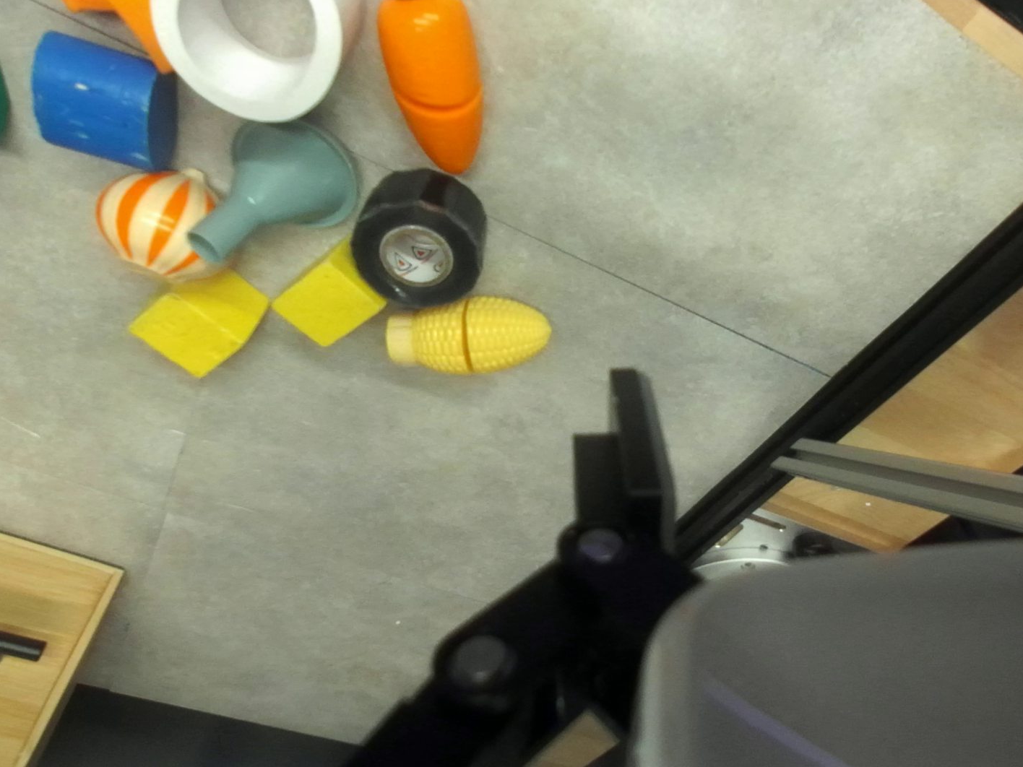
Prompt: Teleop here, how wide is the toy corn so I can set the jaws?
A) 9.3cm
B) 3.7cm
C) 5.9cm
Response: B)

Prompt: I'm curious how long the toy corn is.
A) 8.1cm
B) 15.5cm
Response: A)

Prompt: How far does the toy corn lie from the point of view of this shot?
A) 121.3cm
B) 36.7cm
C) 220.4cm
D) 66.7cm
Response: B)

